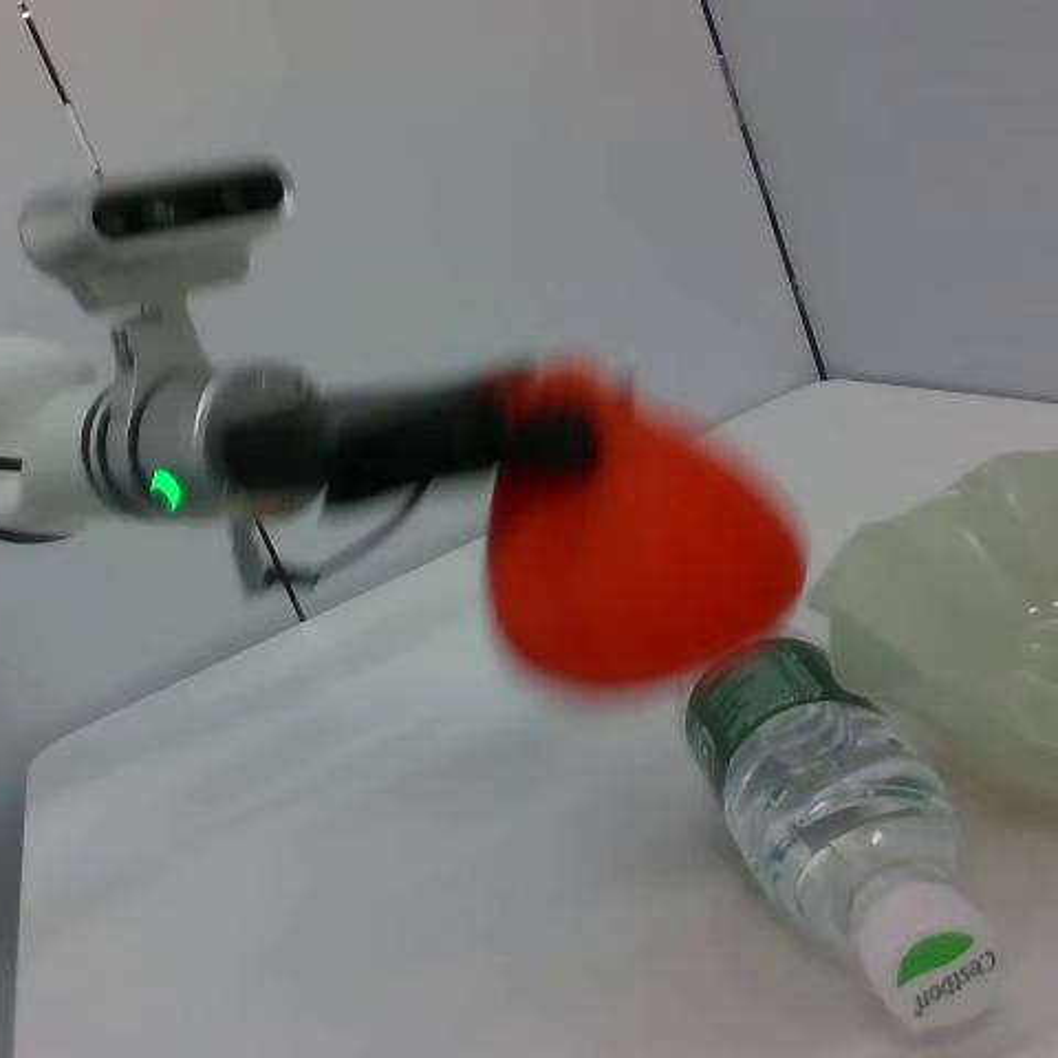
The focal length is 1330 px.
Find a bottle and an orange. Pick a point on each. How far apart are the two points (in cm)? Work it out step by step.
Bottle: pixel (827, 818), depth ≈ 36.1 cm
Orange: pixel (640, 552), depth ≈ 37.5 cm
Offset across the image ≈ 8.6 cm
Depth offset = 37.5 − 36.1 = 1.4 cm
Straight-line distance = √(offset across the image² + depth offset²) = √(8.6² + 1.4²) = 8.7 cm
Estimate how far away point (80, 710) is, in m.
0.843
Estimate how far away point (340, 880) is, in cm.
53.5
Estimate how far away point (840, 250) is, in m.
0.838
